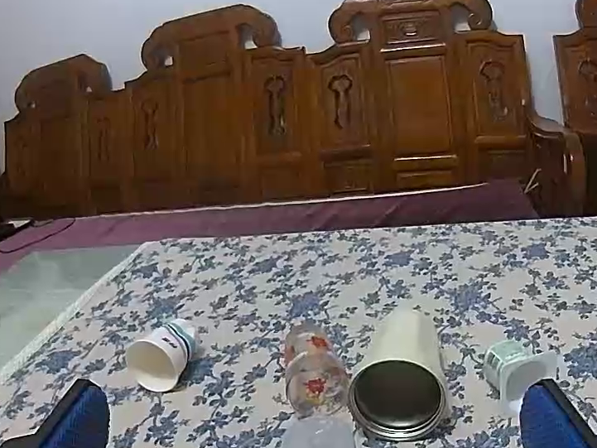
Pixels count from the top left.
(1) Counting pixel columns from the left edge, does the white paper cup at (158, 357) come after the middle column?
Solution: no
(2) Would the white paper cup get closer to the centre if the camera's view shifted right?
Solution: no
